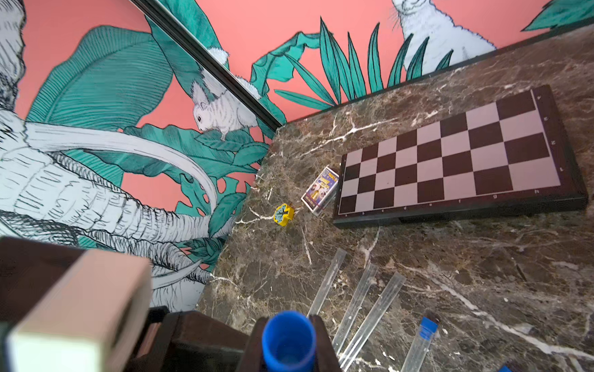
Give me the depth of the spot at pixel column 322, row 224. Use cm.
approximately 45.9 centimetres

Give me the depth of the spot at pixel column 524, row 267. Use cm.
approximately 24.4 centimetres

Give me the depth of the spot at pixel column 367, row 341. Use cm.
approximately 30.3 centimetres

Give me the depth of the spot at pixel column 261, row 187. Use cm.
approximately 69.8 centimetres

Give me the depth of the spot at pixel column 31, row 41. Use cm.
approximately 45.9 centimetres

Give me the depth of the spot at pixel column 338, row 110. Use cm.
approximately 59.9 centimetres

